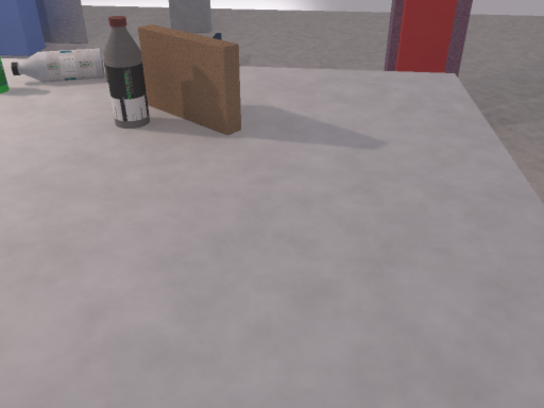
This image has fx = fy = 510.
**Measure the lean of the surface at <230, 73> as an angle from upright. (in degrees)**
0

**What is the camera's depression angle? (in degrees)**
31

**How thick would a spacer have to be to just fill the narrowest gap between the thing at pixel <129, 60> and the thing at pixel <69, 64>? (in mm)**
255

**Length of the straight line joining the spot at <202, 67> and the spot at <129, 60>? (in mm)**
130

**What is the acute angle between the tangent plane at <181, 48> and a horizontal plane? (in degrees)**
90

